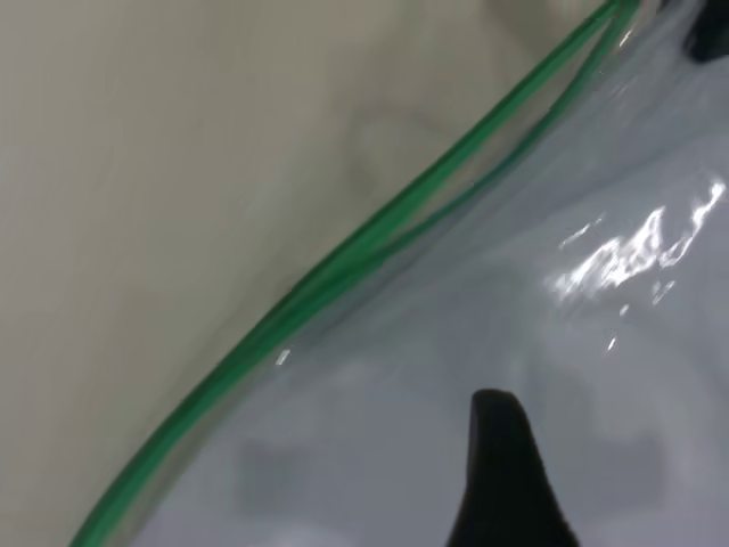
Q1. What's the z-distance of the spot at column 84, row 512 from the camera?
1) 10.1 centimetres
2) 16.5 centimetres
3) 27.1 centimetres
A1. 3) 27.1 centimetres

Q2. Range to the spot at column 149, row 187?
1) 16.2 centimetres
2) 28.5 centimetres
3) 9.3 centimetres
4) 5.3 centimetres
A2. 2) 28.5 centimetres

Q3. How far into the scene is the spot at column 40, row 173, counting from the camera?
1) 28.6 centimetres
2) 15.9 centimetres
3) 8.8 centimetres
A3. 1) 28.6 centimetres

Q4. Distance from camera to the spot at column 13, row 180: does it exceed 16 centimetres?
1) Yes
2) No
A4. 1) Yes

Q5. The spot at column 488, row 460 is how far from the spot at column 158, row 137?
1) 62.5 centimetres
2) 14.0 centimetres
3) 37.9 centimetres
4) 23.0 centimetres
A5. 4) 23.0 centimetres

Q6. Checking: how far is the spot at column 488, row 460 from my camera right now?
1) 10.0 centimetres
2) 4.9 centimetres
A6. 1) 10.0 centimetres

